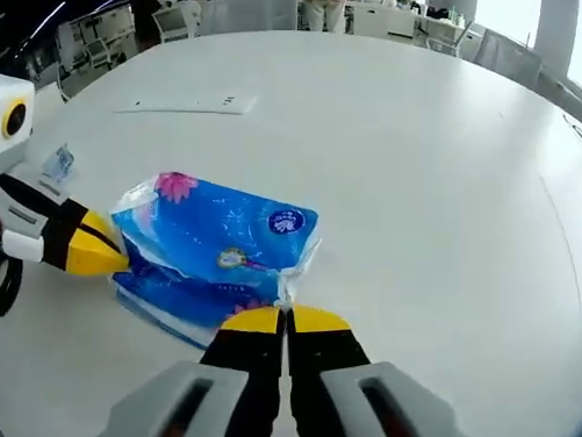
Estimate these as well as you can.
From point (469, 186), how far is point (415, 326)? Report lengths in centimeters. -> 16.3 centimeters
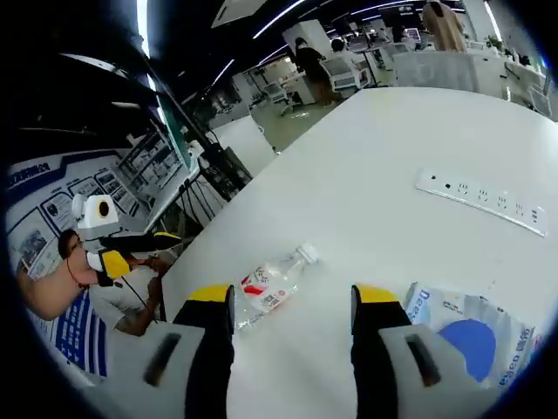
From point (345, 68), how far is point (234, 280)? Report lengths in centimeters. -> 285.2 centimeters
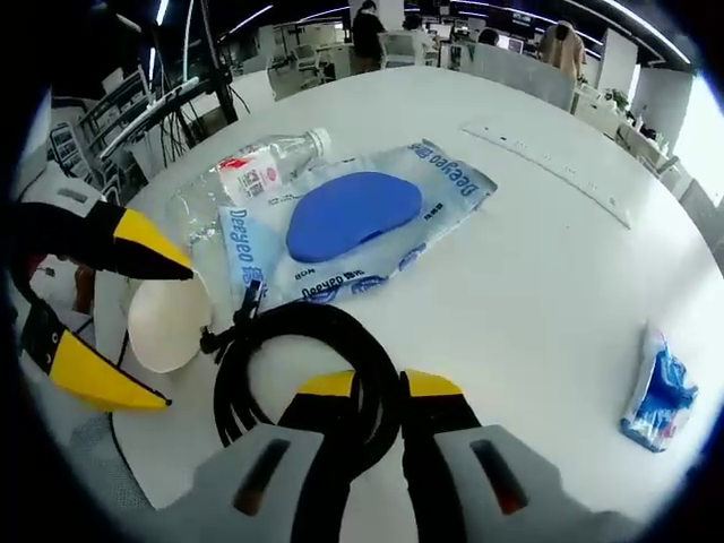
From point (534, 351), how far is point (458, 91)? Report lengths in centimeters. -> 58.3 centimeters
